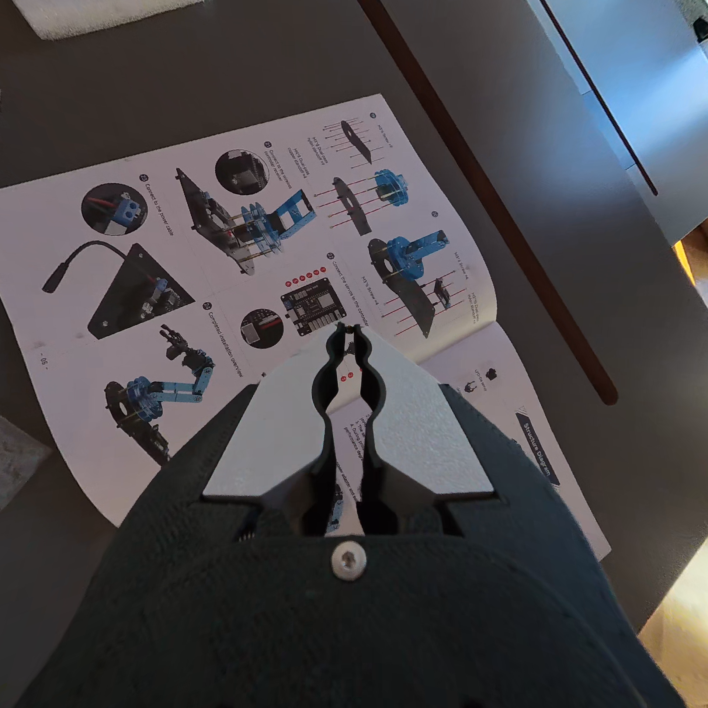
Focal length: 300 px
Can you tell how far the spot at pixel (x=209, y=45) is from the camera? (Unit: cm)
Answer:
21.1 cm
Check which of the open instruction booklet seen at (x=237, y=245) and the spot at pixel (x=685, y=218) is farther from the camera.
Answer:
The spot at pixel (x=685, y=218)
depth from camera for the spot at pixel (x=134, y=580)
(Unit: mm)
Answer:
51 mm
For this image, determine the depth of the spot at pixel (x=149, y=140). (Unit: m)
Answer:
0.193 m
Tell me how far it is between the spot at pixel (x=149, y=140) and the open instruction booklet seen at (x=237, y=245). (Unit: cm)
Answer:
8.9 cm
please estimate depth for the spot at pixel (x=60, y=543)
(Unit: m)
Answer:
0.159 m
